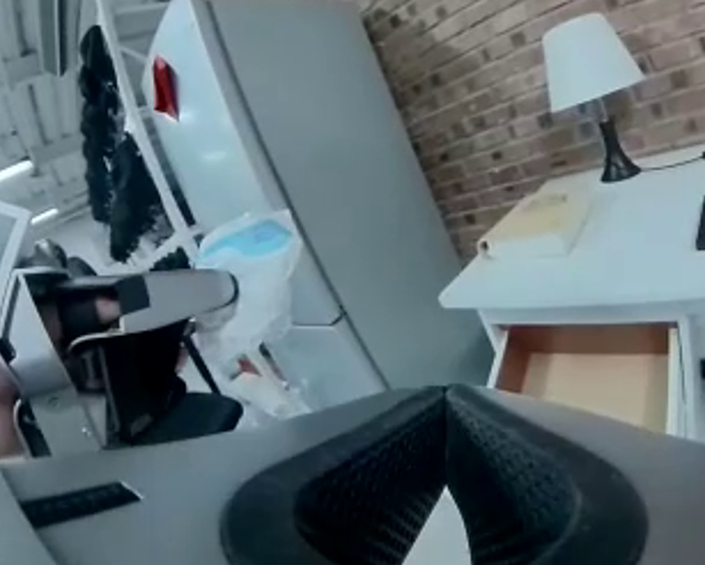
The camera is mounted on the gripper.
> Depth check: which is nearer the camera, the point at x=437, y=129 or the drawer at x=595, y=370?
drawer at x=595, y=370
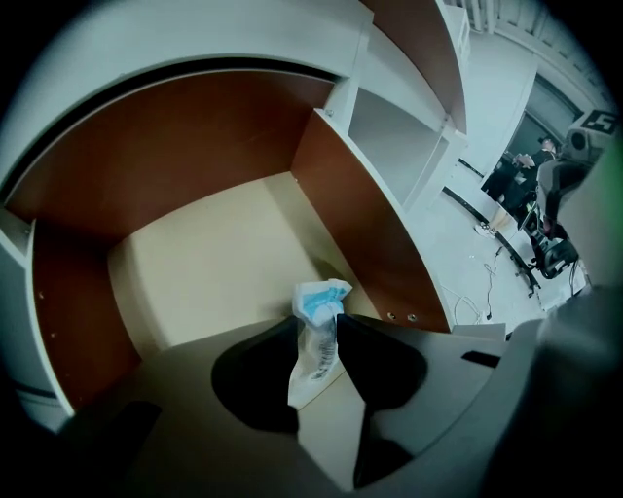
> Depth check: which is nearer the camera, the point at x=347, y=177 or the point at x=281, y=267?
point at x=347, y=177
